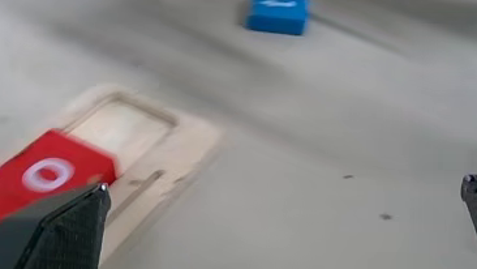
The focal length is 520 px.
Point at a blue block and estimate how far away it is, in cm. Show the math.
Pixel: (278, 12)
Edges: (250, 8), (307, 15)
Span in the image = √((307 − 250)² + (15 − 8)²) = 57 px
True span ≈ 2.9 cm
Distance = focal length × true span ÷ span in the image = 520 × 2.9 ÷ 57 = 26.5 cm
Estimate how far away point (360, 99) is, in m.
0.234
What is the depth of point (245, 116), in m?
0.217
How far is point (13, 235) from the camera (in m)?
0.075
